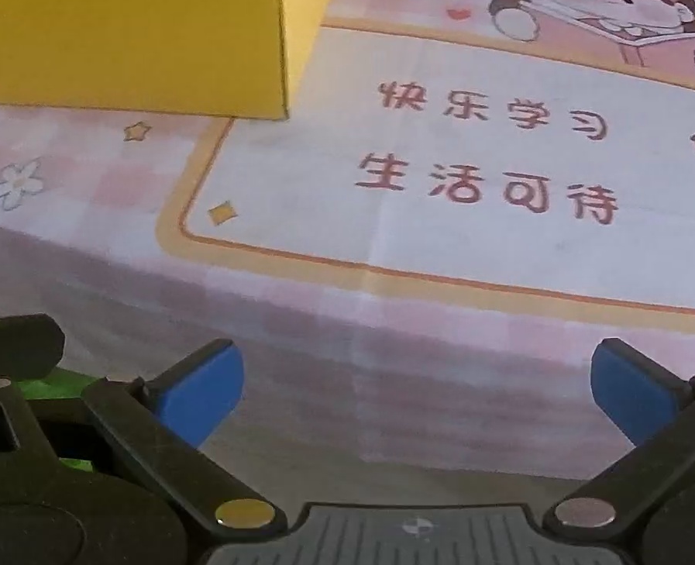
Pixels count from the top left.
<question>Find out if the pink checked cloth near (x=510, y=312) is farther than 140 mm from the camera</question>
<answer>yes</answer>
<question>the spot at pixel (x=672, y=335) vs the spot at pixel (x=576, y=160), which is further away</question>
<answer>the spot at pixel (x=576, y=160)</answer>
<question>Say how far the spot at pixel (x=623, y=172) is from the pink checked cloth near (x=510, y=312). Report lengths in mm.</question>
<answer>roughly 119 mm</answer>
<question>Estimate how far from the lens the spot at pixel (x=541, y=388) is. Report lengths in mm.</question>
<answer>roughly 243 mm</answer>
